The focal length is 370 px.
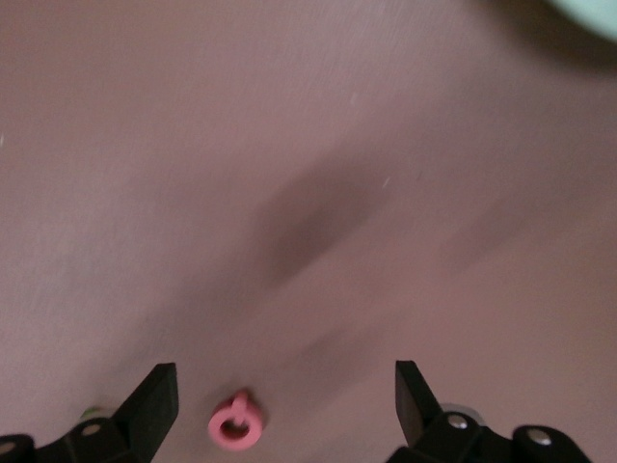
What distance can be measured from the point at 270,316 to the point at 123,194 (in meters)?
0.103

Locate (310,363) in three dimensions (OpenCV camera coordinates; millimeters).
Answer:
(0, 78, 224)

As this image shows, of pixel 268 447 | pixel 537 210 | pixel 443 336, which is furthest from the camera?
pixel 268 447

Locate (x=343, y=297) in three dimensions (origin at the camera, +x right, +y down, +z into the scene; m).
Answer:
(0.019, 0.037, 0.213)

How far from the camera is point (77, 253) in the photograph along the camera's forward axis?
201 mm

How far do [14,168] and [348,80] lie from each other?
0.173m

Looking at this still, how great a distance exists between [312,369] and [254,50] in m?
0.179

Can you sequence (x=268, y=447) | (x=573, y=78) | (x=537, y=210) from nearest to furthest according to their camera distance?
(x=573, y=78) < (x=537, y=210) < (x=268, y=447)

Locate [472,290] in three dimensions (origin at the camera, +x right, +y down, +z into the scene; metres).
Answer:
(0.093, 0.033, 0.214)

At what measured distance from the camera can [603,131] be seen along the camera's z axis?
7.46 inches

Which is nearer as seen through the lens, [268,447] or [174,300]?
[174,300]

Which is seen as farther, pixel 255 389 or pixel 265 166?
pixel 255 389

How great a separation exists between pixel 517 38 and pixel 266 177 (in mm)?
138

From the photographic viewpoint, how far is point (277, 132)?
18.6 cm

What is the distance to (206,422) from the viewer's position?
0.235m

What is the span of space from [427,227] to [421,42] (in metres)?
0.092

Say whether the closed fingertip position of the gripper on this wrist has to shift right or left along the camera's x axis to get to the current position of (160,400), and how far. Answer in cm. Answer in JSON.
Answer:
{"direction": "left", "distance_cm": 4.3}

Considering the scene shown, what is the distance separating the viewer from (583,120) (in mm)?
188

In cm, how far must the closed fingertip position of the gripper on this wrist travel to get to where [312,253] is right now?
6.5

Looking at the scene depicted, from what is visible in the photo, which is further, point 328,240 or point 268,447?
point 268,447

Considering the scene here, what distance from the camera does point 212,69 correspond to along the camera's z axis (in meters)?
0.177

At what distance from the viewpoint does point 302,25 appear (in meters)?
0.173

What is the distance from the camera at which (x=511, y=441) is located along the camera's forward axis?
0.100 metres

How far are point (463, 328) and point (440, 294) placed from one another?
0.090 ft

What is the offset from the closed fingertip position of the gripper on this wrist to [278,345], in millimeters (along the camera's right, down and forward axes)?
(-8, 7, 56)

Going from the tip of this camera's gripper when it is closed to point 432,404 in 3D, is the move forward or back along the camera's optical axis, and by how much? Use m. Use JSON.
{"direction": "back", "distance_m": 0.049}

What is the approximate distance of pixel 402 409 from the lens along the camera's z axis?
0.449ft
